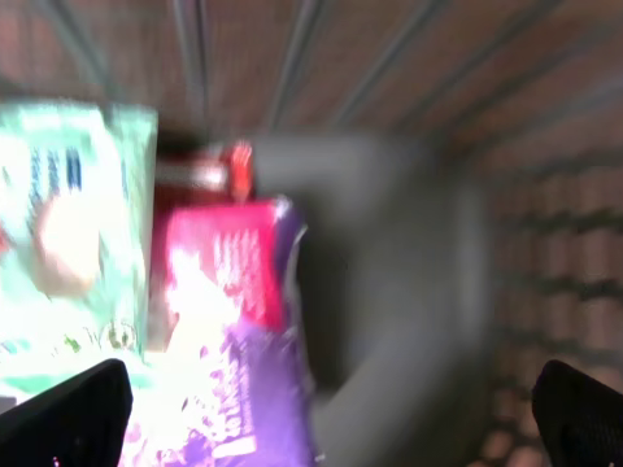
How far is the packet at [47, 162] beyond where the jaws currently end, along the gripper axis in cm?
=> 9.2
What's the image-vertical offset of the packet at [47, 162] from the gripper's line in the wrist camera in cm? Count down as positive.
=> -2.4
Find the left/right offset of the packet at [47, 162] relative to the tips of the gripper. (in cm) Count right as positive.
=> -11.3
